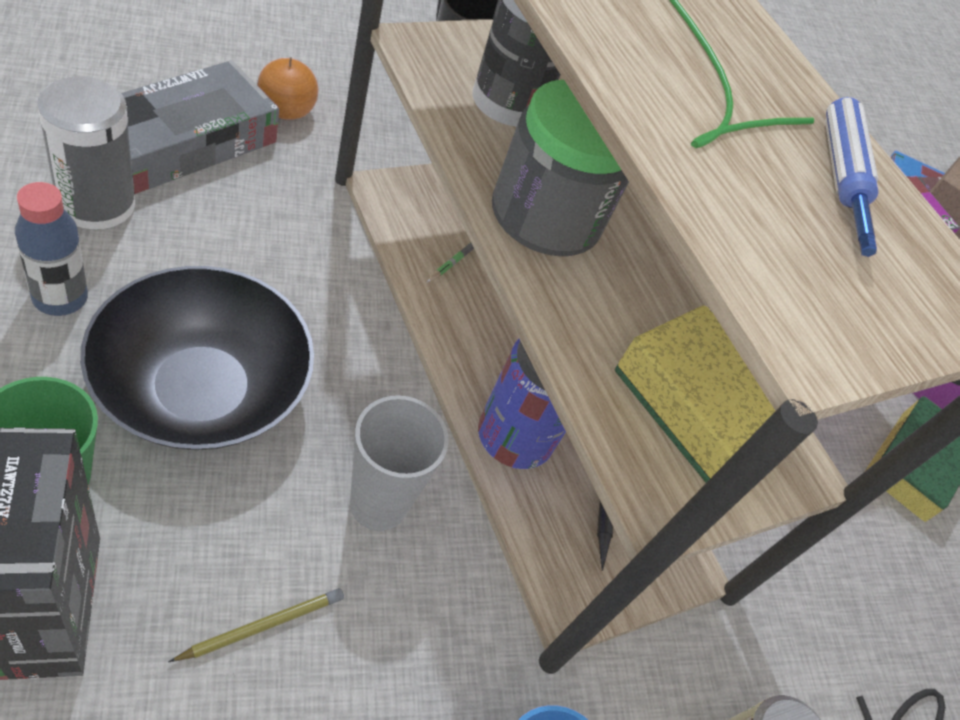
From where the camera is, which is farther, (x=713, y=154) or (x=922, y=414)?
(x=922, y=414)

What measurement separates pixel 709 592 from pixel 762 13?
442 millimetres

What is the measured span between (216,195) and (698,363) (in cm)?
51.0

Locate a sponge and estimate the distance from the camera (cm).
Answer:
[695,388], 56.6 cm

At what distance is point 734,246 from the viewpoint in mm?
443

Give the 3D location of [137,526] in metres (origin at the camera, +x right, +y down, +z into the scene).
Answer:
(-0.252, 0.123, 0.654)

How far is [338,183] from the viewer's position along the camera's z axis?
903mm

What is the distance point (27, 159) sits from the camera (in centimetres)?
82.5

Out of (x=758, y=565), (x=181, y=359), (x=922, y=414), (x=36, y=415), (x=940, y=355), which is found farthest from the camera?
(x=922, y=414)

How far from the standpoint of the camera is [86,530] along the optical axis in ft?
1.890

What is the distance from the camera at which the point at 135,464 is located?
2.235 ft

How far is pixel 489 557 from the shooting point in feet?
2.326

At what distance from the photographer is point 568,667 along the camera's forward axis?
0.673m

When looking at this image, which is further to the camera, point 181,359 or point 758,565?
point 181,359

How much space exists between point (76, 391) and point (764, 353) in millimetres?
466

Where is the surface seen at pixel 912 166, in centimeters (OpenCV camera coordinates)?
(55.1, -24.6, 113.1)

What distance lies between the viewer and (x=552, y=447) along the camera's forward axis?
2.390 ft

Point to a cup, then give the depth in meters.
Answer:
(397, 449), 0.689 meters

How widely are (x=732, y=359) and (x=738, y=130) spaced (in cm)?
15.8
